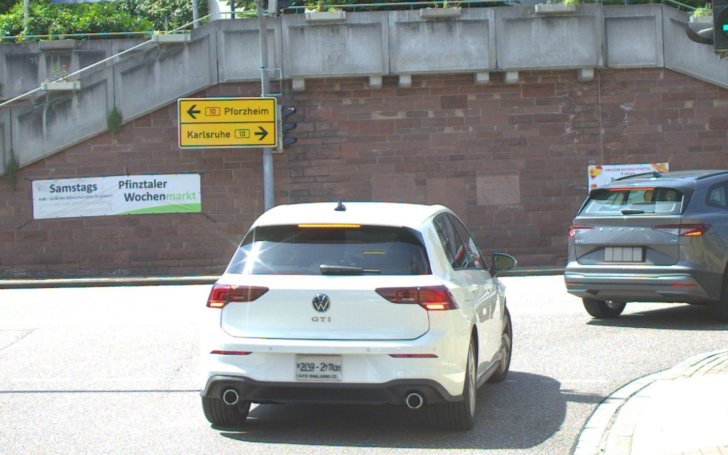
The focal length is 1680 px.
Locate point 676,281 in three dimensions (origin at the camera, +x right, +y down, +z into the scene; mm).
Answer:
(3200, 553, 17277)

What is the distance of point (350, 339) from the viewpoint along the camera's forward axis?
10.1 meters

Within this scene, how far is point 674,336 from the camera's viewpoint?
16894 millimetres

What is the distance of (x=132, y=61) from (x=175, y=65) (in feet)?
10.1

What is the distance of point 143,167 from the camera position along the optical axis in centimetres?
3498

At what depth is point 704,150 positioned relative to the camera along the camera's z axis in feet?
116

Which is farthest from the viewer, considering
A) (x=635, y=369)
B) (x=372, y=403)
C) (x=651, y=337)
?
(x=651, y=337)

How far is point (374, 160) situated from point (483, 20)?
3.63 m

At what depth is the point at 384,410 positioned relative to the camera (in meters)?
10.1

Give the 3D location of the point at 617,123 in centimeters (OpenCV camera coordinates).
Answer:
(530, -215, 3521)

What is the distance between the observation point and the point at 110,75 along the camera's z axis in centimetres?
3489

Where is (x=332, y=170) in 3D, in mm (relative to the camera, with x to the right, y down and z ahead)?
(-648, -1167, 34981)

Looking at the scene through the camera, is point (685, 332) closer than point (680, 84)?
Yes

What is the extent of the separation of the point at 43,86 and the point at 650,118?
13384mm

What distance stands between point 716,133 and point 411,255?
2615 cm

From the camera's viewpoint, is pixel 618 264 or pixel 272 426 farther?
pixel 618 264

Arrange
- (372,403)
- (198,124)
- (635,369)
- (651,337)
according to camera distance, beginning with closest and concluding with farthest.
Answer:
1. (372,403)
2. (635,369)
3. (651,337)
4. (198,124)

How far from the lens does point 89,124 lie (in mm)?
34869

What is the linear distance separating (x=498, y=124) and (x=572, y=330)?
17697 mm

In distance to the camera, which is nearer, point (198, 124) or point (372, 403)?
point (372, 403)

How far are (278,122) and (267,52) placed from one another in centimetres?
147

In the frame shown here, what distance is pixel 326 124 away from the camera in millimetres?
35094

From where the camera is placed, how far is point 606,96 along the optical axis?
3522 cm
